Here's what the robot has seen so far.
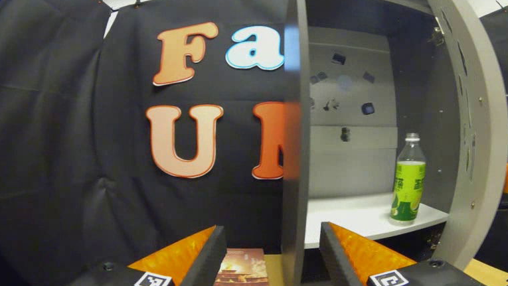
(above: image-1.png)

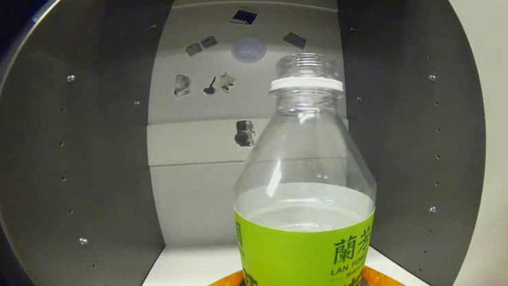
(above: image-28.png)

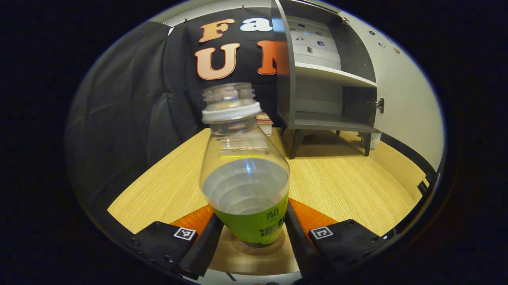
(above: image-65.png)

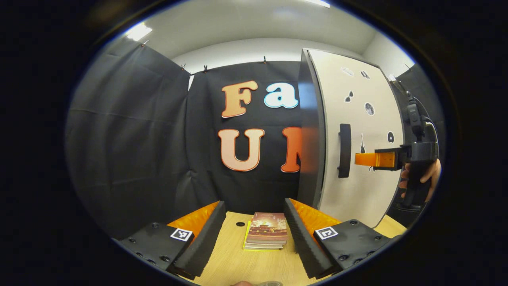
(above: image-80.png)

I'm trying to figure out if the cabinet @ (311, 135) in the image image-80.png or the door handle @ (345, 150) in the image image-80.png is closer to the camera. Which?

door handle

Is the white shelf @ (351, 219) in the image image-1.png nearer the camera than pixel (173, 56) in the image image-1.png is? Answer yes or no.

yes

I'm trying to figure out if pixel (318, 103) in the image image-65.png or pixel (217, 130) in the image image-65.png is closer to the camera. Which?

pixel (217, 130) in the image image-65.png

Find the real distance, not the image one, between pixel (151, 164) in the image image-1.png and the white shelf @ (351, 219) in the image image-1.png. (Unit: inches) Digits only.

28.9

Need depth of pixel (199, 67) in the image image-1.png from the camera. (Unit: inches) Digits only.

29.3

